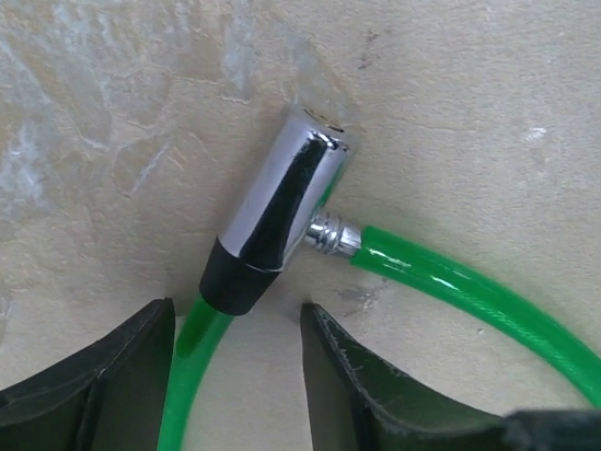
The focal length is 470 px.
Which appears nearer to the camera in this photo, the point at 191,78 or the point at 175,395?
the point at 191,78

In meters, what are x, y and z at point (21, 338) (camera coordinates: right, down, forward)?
(-0.096, 0.039, 0.153)

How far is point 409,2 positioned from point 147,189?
3.39 inches

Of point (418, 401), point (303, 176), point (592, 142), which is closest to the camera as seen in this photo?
point (418, 401)

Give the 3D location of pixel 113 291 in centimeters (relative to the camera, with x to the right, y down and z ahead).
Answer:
(-6.1, 2.1, 14.7)

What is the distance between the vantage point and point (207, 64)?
0.406 feet

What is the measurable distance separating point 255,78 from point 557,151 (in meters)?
0.085

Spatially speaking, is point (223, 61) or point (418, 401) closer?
point (418, 401)

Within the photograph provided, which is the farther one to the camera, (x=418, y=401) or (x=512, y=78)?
(x=512, y=78)

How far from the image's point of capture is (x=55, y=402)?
2.69 inches

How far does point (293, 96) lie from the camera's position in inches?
5.01

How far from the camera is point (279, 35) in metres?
0.122

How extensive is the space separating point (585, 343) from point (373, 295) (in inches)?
2.78

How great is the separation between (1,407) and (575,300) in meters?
0.155

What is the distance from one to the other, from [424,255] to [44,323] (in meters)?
0.124

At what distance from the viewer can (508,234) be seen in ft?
0.469

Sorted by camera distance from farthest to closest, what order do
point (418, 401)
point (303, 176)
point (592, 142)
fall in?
point (592, 142) → point (303, 176) → point (418, 401)

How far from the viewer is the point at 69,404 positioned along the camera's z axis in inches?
2.67

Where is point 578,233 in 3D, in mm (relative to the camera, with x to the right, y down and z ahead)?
(81, 3, 143)

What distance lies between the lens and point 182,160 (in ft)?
0.435

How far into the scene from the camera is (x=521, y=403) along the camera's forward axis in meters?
0.165

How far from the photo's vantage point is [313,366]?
0.350ft

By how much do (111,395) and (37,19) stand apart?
0.100 metres
